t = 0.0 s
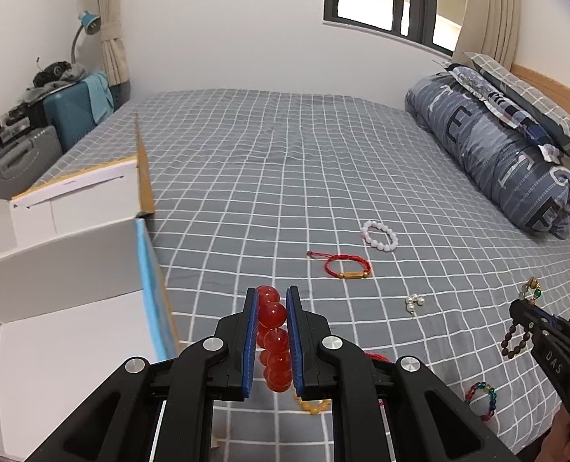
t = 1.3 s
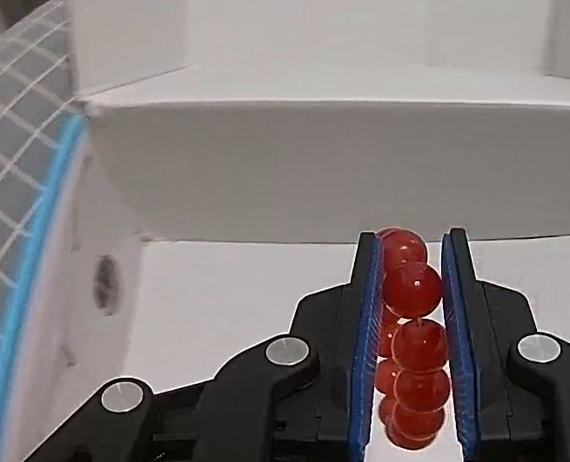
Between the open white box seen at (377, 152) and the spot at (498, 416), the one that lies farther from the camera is the open white box seen at (377, 152).
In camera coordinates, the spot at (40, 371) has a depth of 21.1 cm.
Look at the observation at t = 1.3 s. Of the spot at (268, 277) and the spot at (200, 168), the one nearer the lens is the spot at (200, 168).
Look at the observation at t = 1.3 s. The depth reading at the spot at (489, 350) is 7.9 cm.
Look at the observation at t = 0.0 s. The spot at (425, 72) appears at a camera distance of 94.9 cm.
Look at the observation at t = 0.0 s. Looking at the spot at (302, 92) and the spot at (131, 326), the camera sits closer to the spot at (131, 326).
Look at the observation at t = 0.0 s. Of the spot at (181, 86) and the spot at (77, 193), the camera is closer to the spot at (77, 193).
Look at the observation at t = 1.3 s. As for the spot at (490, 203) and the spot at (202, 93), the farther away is the spot at (490, 203).
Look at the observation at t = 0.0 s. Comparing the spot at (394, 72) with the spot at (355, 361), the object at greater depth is the spot at (394, 72).
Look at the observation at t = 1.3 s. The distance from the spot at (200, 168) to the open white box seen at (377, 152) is 9.7 cm.
